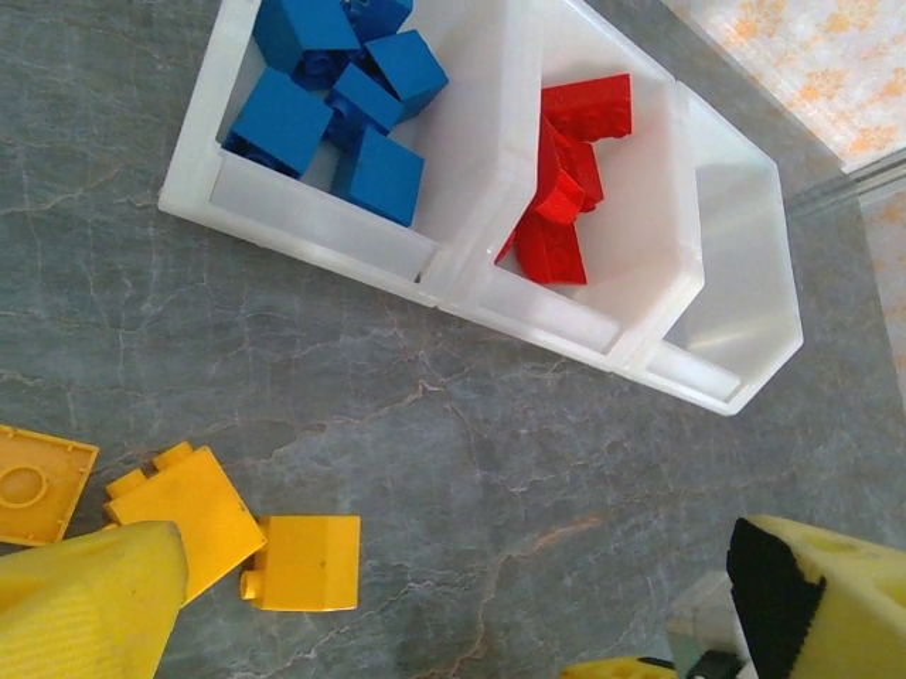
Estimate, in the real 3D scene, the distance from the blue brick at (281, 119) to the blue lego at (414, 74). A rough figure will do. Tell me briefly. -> About 84 mm.
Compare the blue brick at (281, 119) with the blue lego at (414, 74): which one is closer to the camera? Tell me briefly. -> Looks like the blue brick.
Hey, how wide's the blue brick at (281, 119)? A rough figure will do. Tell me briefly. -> Best guess: 31 mm.
